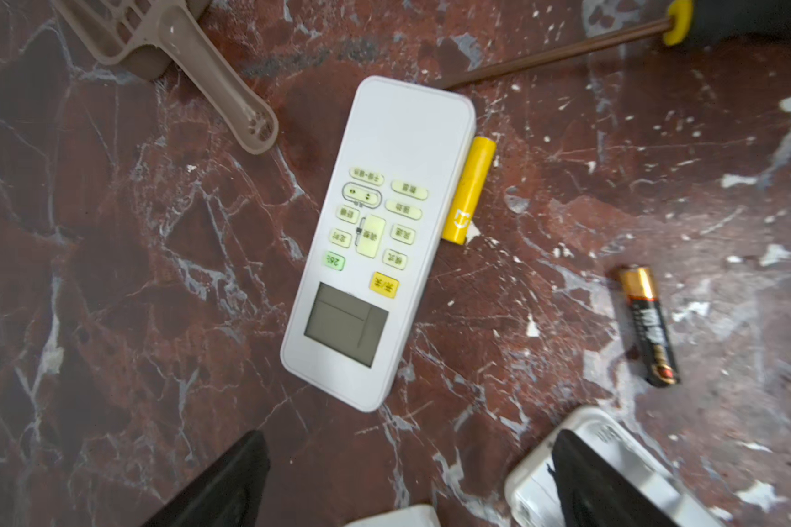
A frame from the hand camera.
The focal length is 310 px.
Query: A list of the two items meant to run from right to left was accidentally written left to right. Which item heads that mistaken list, the white remote or the black-and-orange battery seen at <639, 284>?
1) the black-and-orange battery
2) the white remote
Result: 2)
Query: Working leftmost-first in the camera view, which should be grasped before the other, the white remote or the black-and-orange battery seen at <639, 284>?
1) the black-and-orange battery
2) the white remote
Result: 2)
Query: In a NumPy image array indexed as img[row, col] with row 0 at the top, is the row index of the white remote smaller than that of the black-and-orange battery seen at <639, 284>?
1) no
2) yes
Result: 2)
Query: If a horizontal line sweeps down the photo from its top edge, which would it touch first, the black-and-orange battery seen at <639, 284> or the white remote?
1) the white remote
2) the black-and-orange battery
Result: 1)
